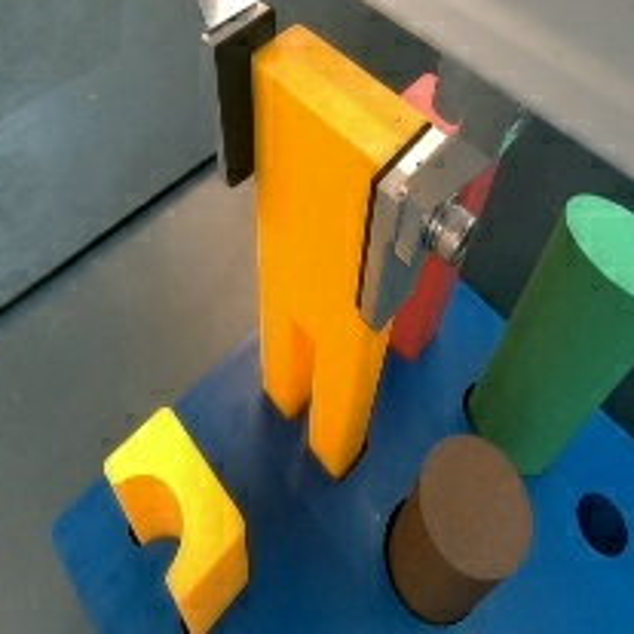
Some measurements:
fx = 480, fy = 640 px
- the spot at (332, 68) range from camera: 12.9 centimetres
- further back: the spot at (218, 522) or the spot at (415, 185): The spot at (218, 522)
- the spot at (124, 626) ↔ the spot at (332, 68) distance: 17.8 centimetres
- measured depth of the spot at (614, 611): 21.2 centimetres
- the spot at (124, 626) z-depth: 19.0 centimetres
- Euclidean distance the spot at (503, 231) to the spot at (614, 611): 16.8 centimetres
